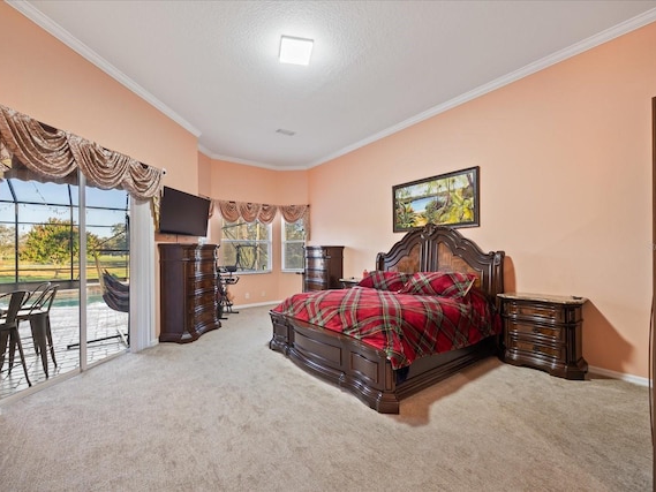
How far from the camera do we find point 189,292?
403 centimetres

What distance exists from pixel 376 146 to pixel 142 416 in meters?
4.71

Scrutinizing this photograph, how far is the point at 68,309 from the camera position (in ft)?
9.85

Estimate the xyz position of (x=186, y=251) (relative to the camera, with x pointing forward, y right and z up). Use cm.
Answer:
(399, -188, -8)

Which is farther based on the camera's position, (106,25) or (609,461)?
(106,25)

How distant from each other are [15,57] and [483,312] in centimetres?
465

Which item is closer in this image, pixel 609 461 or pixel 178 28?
pixel 609 461

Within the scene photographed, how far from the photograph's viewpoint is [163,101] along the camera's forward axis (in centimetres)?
389

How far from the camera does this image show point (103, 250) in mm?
3335

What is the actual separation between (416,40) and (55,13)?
305 cm

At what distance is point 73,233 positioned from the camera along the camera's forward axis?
2.96 metres

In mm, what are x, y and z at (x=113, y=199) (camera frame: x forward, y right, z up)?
(3426, -2451, 525)

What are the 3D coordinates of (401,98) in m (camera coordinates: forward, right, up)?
(3.94, 0.94, 1.89)

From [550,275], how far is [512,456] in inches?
83.4

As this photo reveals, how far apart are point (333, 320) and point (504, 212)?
240 cm

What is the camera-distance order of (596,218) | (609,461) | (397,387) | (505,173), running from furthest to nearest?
(505,173) → (596,218) → (397,387) → (609,461)

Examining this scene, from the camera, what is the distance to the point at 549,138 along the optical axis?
3223mm

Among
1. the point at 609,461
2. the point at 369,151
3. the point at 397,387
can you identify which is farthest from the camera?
the point at 369,151

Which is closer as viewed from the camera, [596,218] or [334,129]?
[596,218]

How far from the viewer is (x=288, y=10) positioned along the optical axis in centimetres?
244

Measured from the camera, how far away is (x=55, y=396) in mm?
2439

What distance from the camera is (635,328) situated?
2.70 m

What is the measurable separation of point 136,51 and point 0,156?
5.07ft
